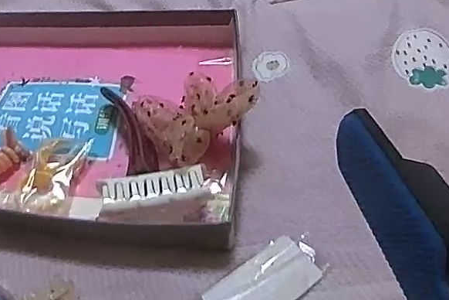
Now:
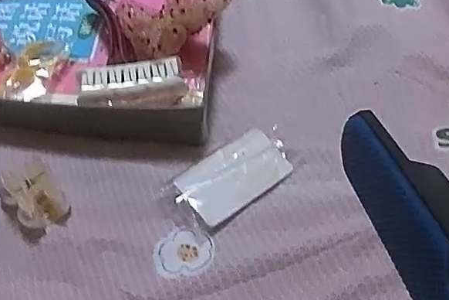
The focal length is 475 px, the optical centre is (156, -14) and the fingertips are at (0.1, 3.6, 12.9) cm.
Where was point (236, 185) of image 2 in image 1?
[266, 297]
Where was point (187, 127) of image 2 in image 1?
[214, 234]
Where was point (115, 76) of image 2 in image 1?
[137, 187]
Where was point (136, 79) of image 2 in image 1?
[160, 190]
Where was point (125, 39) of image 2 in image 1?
[145, 138]
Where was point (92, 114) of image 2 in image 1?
[115, 227]
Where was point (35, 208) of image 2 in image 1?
out of view
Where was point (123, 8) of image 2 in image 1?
[142, 105]
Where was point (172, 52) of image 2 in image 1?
[196, 159]
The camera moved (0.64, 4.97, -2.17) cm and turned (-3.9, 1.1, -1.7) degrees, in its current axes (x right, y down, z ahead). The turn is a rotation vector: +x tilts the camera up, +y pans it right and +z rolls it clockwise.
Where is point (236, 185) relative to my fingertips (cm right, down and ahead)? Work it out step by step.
In image 1: (266, 297)
Lens distortion: too large to triangulate
Depth by eye: about 26.8 cm
Right of the camera: about 4.9 cm
Down from the camera: about 12.1 cm
From the fingertips = (right, down, depth) - fingertips = (4.9, 12.1, 26.8) - (0.1, 3.6, 12.9) = (4.8, 8.5, 13.9) cm
If I closed now, would that point be between the fingertips? no
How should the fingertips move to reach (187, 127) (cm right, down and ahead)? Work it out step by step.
In image 1: (214, 234)
Lens distortion: too large to triangulate
Depth by eye: about 30.1 cm
Right of the camera: about 2.0 cm
Down from the camera: about 9.2 cm
From the fingertips = (right, down, depth) - fingertips = (2.0, 9.2, 30.1) - (0.1, 3.6, 12.9) = (1.9, 5.6, 17.2) cm
If I closed now, would that point be between the fingertips? no
